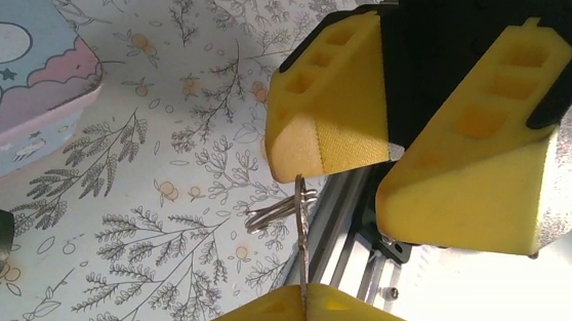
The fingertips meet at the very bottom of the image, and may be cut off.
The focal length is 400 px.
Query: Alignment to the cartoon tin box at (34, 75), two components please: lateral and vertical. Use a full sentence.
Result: Relative to where the gripper currently aims, the cartoon tin box lies 11.7 cm to the left and 3.0 cm up.
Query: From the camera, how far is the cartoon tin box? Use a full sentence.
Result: In camera coordinates, the cartoon tin box has a depth of 17.2 cm.
